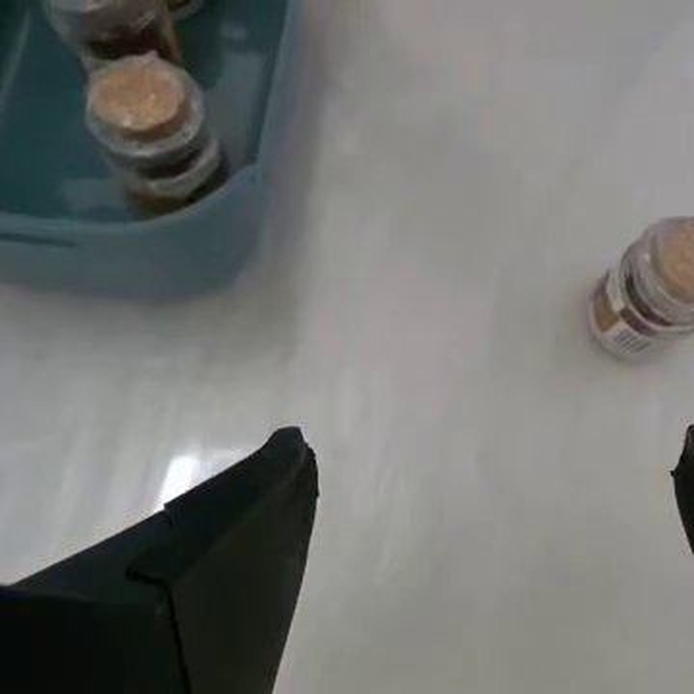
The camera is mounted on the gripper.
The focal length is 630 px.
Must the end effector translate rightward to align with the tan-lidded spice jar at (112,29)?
No.
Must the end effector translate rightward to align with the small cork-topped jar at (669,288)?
Yes.
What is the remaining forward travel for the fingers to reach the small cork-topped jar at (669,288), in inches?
4.2 inches.
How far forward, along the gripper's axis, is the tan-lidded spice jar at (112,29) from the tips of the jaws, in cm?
15.3 centimeters.
